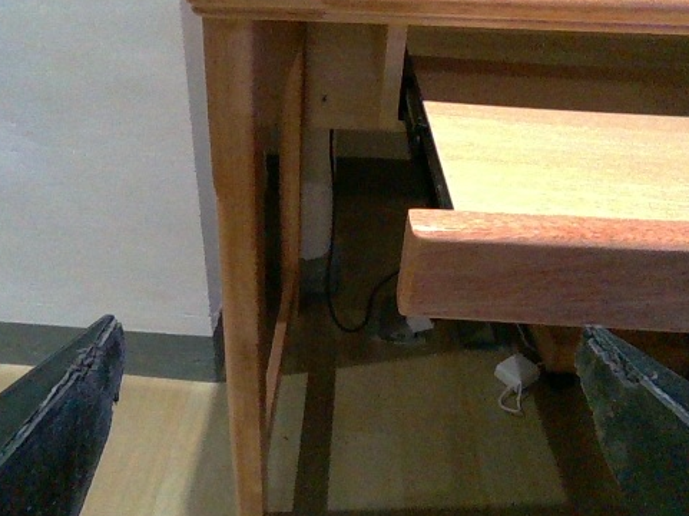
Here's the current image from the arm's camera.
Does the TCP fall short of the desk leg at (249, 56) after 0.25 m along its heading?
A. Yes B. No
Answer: A
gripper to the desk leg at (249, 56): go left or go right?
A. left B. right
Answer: A
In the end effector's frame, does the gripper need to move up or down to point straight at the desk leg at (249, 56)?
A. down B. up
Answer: A
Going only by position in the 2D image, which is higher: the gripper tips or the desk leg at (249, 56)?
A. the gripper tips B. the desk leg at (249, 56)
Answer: B
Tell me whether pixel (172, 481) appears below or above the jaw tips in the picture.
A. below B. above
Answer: A
